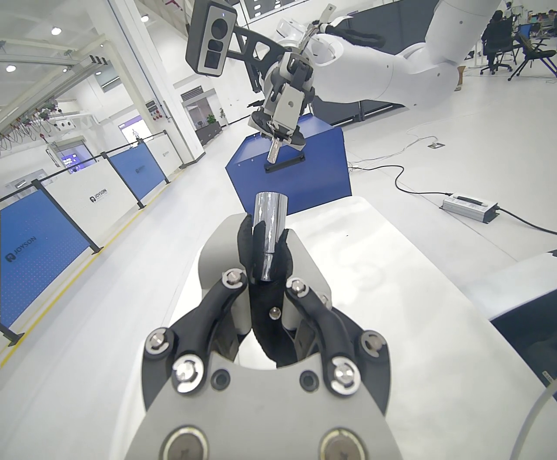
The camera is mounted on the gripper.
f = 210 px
Looking at the spot at pixel (445, 400) and the blue cabinet near (295, 169), the camera sits closer to the spot at pixel (445, 400).
Looking at the spot at pixel (378, 162) and the lock near (270, 238), the camera sits closer to the lock near (270, 238).
Looking at the spot at pixel (132, 288) and the spot at pixel (465, 248), the camera sits closer to the spot at pixel (465, 248).
Looking at the spot at pixel (226, 214) and the spot at pixel (162, 123), the camera sits closer to the spot at pixel (226, 214).
Seen from the camera, the spot at pixel (136, 261) lies at a depth of 227 centimetres.
The blue cabinet near (295, 169) lies at a distance from the spot at pixel (445, 400) of about 65 centimetres.
